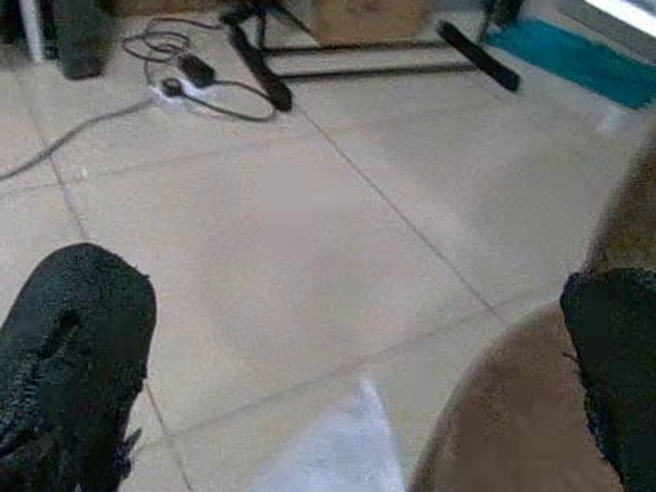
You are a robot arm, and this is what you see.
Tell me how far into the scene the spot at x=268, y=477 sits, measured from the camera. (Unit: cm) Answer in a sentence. Along the camera's viewing axis, the spot at x=268, y=477 is 39.5 centimeters out.
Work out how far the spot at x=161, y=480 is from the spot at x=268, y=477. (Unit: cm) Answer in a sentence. The vector from the spot at x=161, y=480 to the spot at x=268, y=477 has a length of 40.5 centimeters.
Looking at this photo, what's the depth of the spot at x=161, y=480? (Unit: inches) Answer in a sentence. The spot at x=161, y=480 sits 29.3 inches from the camera.
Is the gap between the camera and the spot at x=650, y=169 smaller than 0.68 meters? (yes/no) yes
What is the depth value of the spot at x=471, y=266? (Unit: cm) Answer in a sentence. The range from the camera to the spot at x=471, y=266 is 106.7 centimeters.
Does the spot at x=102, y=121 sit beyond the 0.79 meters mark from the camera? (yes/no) yes
